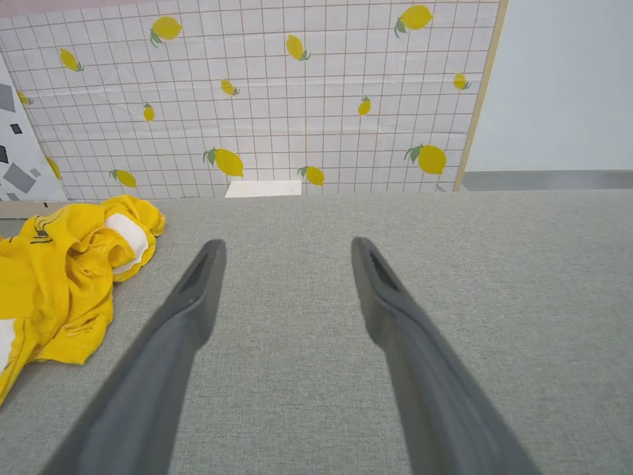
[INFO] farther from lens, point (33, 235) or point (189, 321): point (33, 235)
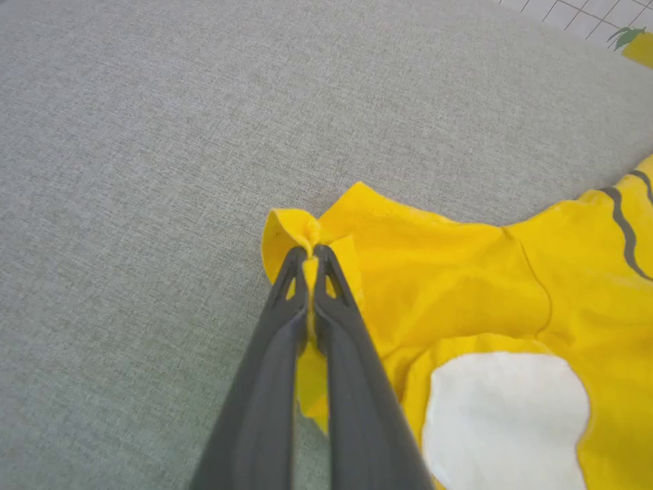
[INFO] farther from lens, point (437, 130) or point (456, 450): point (437, 130)
